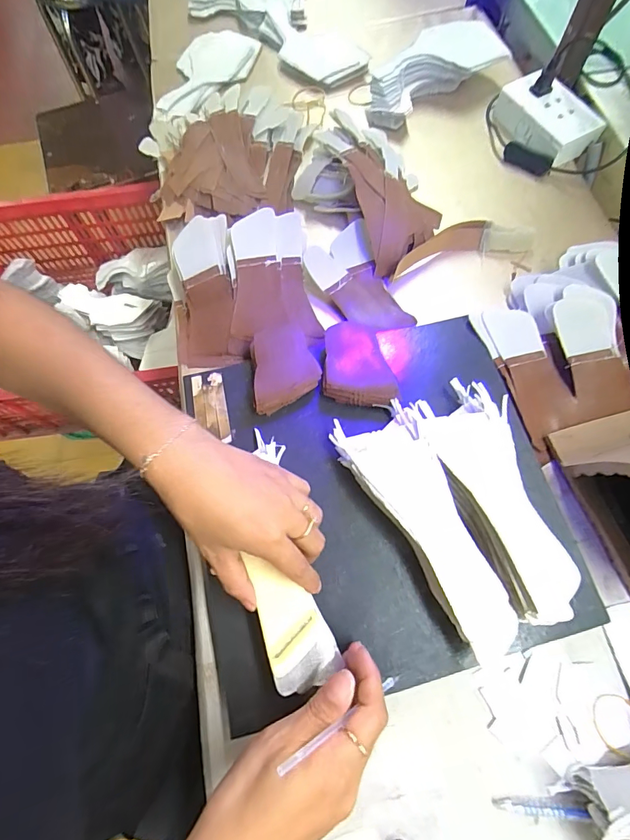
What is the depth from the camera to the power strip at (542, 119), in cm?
53.8
